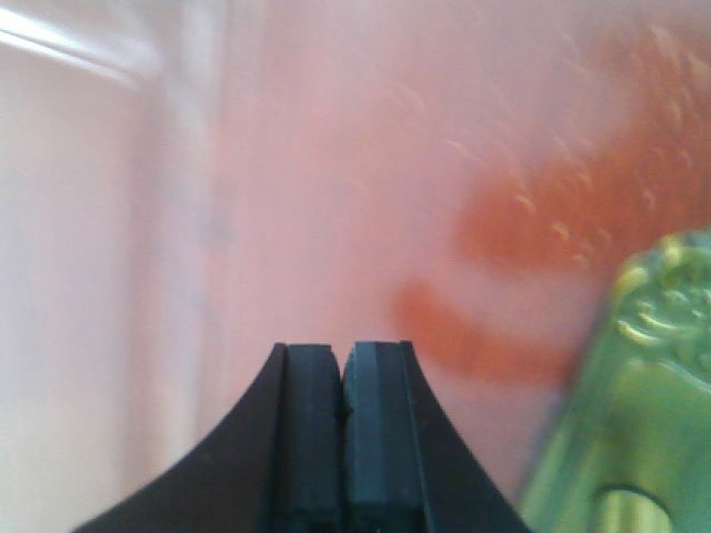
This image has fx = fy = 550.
### I'm trying to tell which is farther from the camera, the spot at (651, 380) or the spot at (344, 422). Answer in a sentence.
I think the spot at (651, 380).

### need distance the spot at (344, 422) to the spot at (557, 289)
Tell me briefly.
~88 millimetres

### Would you say the spot at (523, 385) is behind the spot at (651, 258), depth-wise, from the camera's view?
Yep

### Depth of the spot at (529, 157) from the viewer? Tell me briefly.
Looks like 148 millimetres.

### For the log: distance between the spot at (523, 385) and the spot at (572, 197)? Tell me briefly.
Roughly 58 millimetres in a straight line.

### Not the pixel distance, the real one: how far is the spot at (529, 157) from the spot at (651, 258)? Answer in a sentence.
My estimate is 39 millimetres.

